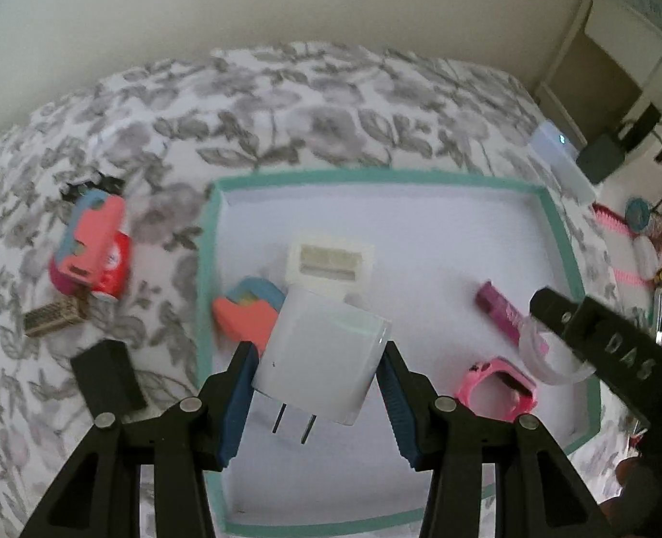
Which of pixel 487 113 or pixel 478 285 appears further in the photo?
pixel 487 113

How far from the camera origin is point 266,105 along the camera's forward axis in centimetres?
26.6

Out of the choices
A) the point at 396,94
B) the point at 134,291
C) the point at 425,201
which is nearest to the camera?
the point at 134,291

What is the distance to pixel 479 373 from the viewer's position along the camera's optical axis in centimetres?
16.7

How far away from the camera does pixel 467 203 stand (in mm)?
234

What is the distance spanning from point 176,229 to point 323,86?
21.8 centimetres

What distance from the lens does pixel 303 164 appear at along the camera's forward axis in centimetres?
23.9

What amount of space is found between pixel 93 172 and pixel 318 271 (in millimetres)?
266

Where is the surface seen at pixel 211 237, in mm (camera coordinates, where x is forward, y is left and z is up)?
(182, 78, 21)

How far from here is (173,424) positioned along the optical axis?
2.57 inches

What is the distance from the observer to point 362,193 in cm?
22.2

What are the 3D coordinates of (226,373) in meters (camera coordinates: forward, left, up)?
(0.093, 0.036, -0.036)

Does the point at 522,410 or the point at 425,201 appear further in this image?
the point at 425,201

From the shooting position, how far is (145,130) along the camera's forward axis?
247mm

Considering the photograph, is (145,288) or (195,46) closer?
(145,288)

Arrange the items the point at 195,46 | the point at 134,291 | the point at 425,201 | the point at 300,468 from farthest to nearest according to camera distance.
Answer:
the point at 195,46, the point at 425,201, the point at 134,291, the point at 300,468

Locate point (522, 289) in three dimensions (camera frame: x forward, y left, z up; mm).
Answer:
(210, -160, -16)

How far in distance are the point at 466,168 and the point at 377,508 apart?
0.293 m

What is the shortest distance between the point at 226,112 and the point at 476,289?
11.00 inches

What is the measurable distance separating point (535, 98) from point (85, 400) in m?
0.773

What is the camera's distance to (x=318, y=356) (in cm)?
10.1

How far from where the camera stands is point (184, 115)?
0.841ft

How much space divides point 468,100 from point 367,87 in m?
0.135
